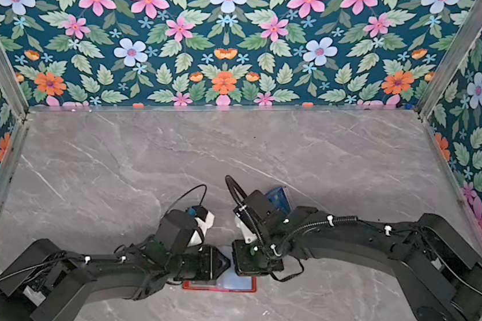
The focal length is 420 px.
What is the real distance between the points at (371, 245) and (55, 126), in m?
0.933
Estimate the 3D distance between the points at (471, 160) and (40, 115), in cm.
118.2
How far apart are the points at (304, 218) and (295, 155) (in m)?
0.469
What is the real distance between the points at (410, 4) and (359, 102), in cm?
33.3
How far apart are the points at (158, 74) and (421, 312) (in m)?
0.872
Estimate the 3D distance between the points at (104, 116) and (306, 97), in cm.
59.7
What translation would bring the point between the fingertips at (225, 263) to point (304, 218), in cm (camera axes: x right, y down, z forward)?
11.5, -13.4, -22.4
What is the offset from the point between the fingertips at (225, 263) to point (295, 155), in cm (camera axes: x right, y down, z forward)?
20.0, -22.6, 22.8
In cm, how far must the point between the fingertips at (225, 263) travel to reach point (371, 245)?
41.2
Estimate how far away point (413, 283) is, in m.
0.490
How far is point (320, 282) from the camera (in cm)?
91.3
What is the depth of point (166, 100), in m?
1.257
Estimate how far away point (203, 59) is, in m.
1.149
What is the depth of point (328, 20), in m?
1.046
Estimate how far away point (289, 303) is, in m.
0.881
